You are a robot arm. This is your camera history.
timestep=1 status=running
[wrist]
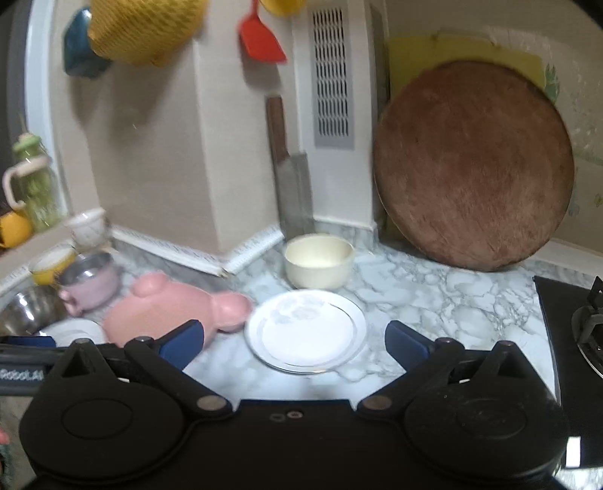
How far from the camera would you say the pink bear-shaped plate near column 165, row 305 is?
417 millimeters.
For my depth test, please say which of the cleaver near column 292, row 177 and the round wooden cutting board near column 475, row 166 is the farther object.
The cleaver.
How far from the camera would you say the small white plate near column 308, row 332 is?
365 millimeters.
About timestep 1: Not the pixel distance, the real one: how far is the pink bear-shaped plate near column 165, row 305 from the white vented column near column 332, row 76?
493 millimeters.
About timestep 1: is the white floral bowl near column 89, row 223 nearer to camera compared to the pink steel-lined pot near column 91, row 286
Nope.
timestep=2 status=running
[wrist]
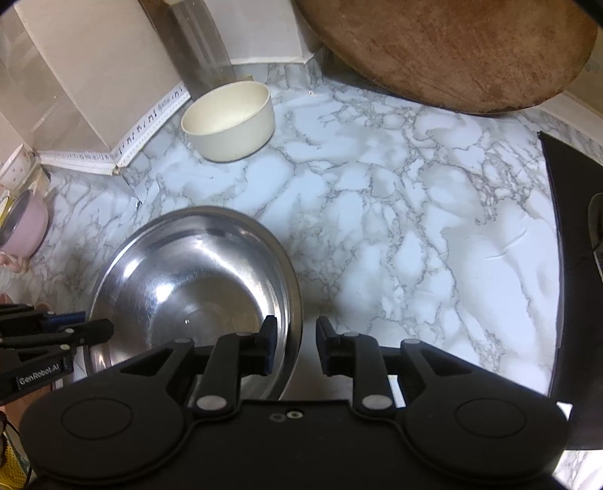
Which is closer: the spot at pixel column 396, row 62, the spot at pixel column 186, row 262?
The spot at pixel column 186, row 262.
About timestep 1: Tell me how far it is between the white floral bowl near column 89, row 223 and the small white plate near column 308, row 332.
526 millimeters.
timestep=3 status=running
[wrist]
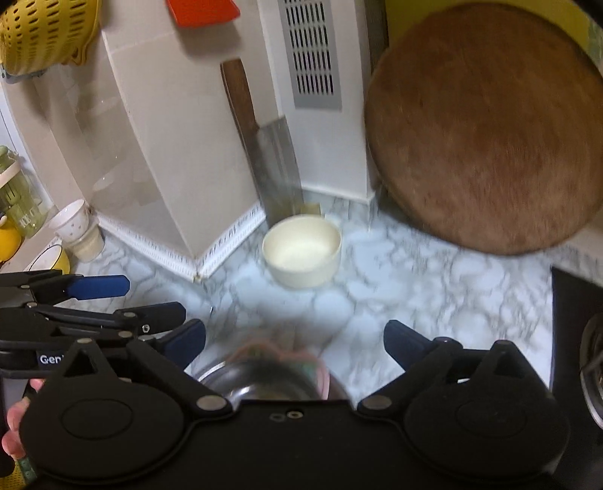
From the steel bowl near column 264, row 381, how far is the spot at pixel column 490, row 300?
330 millimeters.
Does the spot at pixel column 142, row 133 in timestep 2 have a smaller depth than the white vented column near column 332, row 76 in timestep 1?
Yep.
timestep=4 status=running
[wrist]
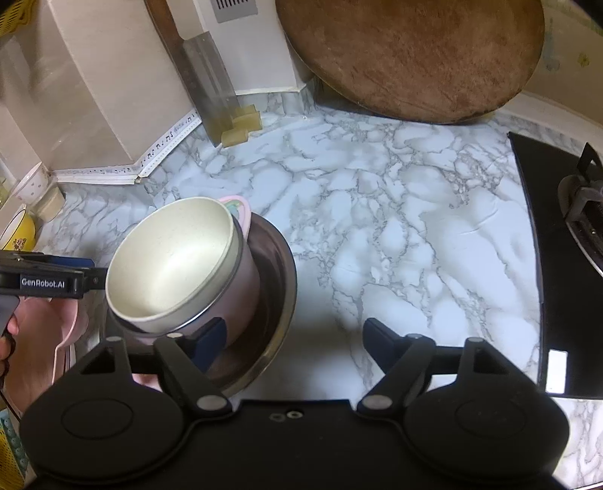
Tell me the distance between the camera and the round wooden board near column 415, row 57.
295 millimeters.
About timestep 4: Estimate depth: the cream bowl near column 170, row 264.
208 millimeters.
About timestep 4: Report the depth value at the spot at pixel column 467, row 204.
278 millimeters.
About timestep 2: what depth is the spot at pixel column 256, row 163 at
315 millimeters.
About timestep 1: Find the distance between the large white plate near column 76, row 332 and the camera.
343 millimeters.
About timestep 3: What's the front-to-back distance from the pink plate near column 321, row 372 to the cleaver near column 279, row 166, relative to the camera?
190 millimeters.
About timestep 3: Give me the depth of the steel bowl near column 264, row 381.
260 millimeters.
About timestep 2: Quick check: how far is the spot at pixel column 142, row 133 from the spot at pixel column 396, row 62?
340 millimeters.
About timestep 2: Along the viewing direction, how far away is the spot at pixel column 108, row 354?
167 millimeters.
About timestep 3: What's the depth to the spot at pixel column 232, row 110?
334 millimeters.
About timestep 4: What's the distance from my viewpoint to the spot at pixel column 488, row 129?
356 millimeters.
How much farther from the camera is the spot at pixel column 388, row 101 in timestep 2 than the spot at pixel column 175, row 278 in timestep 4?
133 millimeters.
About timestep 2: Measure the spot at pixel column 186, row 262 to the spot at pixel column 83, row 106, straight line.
229 millimeters.
